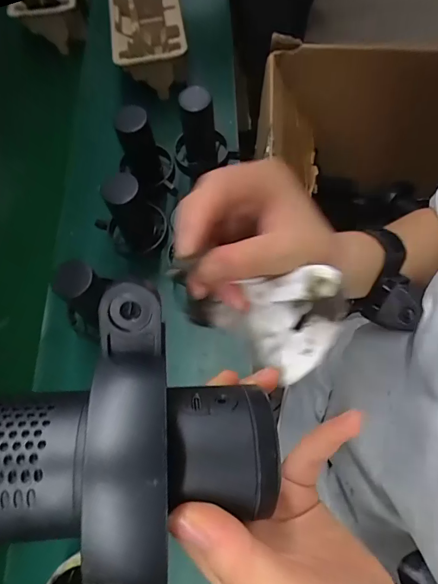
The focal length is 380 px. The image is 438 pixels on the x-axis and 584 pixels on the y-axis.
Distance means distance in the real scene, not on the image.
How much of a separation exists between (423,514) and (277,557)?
0.126 meters

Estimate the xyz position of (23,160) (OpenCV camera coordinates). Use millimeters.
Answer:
(-502, -338, 989)

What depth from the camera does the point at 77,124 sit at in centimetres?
88.7

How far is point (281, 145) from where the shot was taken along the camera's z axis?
654 mm

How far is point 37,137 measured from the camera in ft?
3.095

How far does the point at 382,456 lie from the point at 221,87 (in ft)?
2.226

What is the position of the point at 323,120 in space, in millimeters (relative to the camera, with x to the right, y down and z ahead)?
(212, -348, 780)

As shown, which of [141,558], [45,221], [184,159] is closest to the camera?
[141,558]

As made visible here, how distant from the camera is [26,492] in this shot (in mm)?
130

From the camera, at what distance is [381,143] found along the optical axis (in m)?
0.886

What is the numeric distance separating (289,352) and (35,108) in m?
0.939

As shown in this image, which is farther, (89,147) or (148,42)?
(89,147)

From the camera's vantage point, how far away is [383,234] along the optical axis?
12.00 inches

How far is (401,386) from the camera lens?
0.306 meters

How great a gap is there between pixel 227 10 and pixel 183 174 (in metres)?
0.445

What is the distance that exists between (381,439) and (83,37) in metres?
0.913

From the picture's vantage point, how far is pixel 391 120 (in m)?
0.802

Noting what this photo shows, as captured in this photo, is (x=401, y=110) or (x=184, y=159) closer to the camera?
(x=184, y=159)

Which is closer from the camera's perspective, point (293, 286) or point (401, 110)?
point (293, 286)

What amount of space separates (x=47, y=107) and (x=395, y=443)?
0.966 meters

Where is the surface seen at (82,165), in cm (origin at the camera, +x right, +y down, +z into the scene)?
(-33.8, -31.2, 95.2)

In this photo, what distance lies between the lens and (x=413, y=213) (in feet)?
1.234

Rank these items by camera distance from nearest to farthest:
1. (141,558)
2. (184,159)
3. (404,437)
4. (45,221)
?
(141,558) < (404,437) < (184,159) < (45,221)
